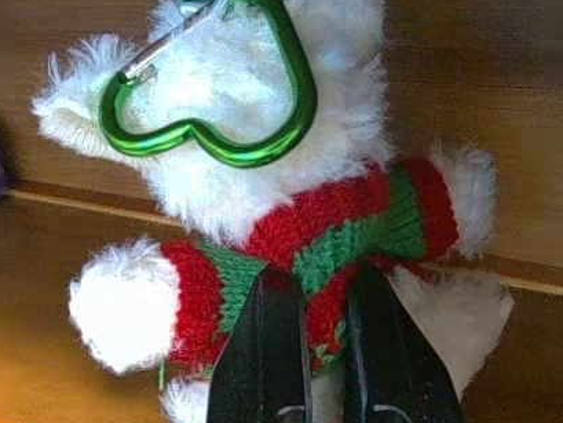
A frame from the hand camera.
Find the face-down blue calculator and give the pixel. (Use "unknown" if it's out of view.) unknown
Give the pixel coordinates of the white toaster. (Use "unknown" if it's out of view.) unknown
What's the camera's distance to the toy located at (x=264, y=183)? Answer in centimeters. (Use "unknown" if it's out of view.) 10.1 cm
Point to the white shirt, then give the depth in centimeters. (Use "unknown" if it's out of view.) unknown
